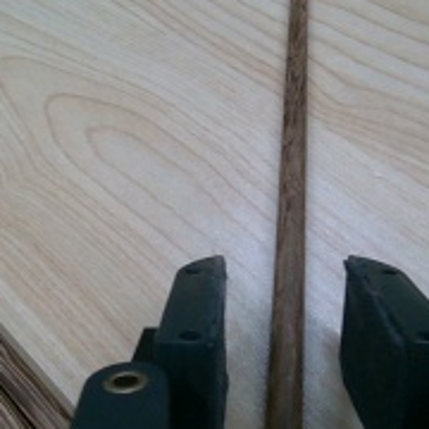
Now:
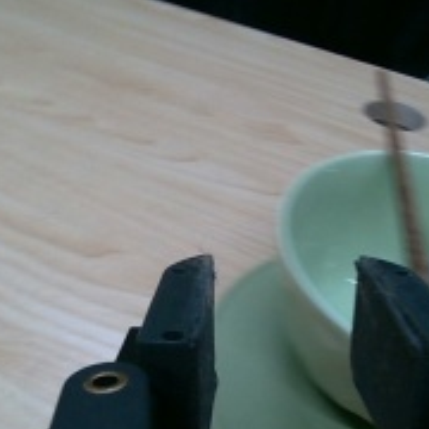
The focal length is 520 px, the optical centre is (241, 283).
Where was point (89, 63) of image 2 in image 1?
out of view
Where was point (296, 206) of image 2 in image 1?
out of view
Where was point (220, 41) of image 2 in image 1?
out of view
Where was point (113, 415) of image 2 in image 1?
on the gripper
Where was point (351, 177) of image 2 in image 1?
out of view
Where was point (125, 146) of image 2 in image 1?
out of view
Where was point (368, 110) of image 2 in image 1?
out of view
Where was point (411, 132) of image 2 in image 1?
out of view
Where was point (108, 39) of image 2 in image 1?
out of view
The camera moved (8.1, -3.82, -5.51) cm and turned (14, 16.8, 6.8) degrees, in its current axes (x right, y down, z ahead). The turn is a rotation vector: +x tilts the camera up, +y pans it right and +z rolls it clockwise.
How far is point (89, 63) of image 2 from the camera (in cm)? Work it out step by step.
Match in image 1: out of view, so can't triangulate
Depth ≈ 41.1 cm
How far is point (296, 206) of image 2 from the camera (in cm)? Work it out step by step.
Match in image 1: out of view, so can't triangulate
Depth ≈ 19.1 cm
